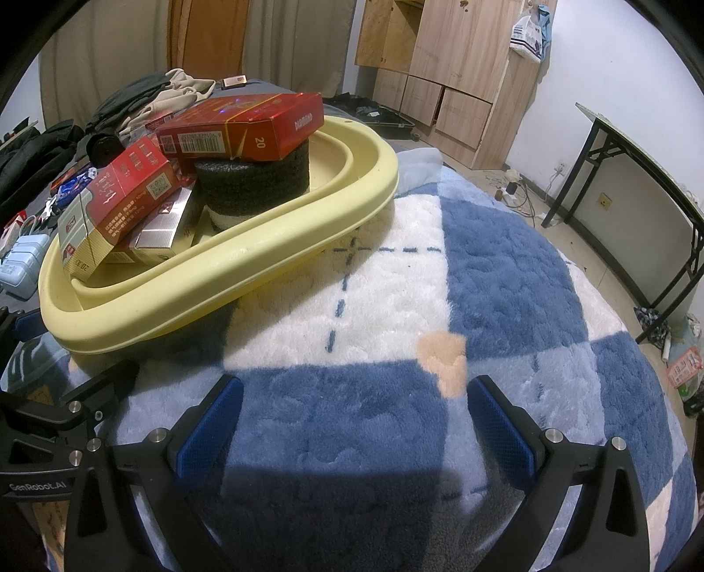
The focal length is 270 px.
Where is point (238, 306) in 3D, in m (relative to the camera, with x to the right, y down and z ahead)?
(-0.058, 0.003, 0.129)

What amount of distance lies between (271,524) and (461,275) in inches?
5.90

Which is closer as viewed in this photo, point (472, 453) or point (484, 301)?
point (472, 453)

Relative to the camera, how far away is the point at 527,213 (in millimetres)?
1184

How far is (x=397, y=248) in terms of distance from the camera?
149 millimetres

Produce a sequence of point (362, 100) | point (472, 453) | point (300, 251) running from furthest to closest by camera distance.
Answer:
point (362, 100), point (300, 251), point (472, 453)

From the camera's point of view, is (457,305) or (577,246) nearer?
(457,305)

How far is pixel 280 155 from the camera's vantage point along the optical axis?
125 mm

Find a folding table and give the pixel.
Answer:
(654,168)

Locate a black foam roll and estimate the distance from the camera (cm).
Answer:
(255,181), 13.9 cm

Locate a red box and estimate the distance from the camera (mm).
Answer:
[247,128], 110 mm

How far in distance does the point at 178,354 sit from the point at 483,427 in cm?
14.2

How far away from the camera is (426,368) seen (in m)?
0.114

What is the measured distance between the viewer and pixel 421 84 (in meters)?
1.312

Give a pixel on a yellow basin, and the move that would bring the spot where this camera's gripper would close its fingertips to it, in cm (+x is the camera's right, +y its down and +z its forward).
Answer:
(247, 282), offset (-4.8, -4.5, -1.7)

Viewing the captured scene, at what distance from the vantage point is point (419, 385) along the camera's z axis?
0.359ft

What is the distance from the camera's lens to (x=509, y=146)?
1.386m

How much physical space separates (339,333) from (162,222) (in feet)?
0.419

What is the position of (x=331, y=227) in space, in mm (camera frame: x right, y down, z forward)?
(-10, -35, 125)

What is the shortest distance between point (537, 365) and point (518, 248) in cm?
8.1

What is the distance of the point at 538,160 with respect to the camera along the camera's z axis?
128.1 centimetres
